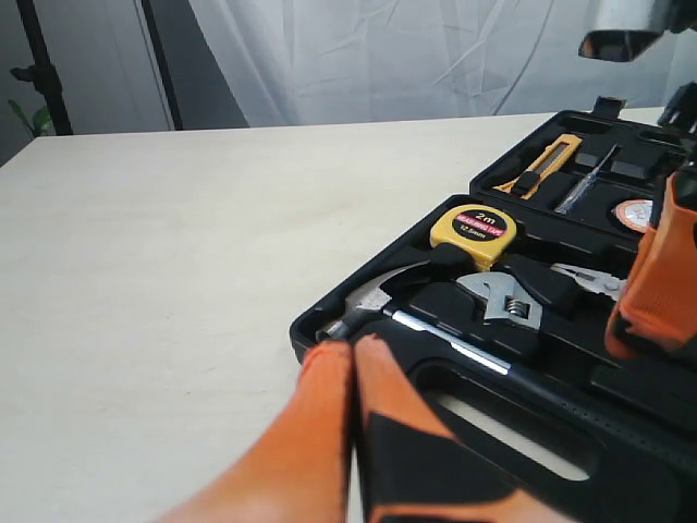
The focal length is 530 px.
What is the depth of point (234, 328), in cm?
39.0
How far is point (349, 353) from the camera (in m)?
0.105
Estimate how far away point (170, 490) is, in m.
0.286
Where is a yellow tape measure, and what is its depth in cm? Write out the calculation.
Pixel: (480, 229)
Opposite edges: (442, 216), (504, 248)
Size in the image = sqrt((504 - 442)^2 + (248 - 216)^2) = 70 px
Physical size ≈ 5.7 cm
Distance from the camera = focal length * physical size / size in the image = 530 * 5.7 / 70 = 43.2 cm
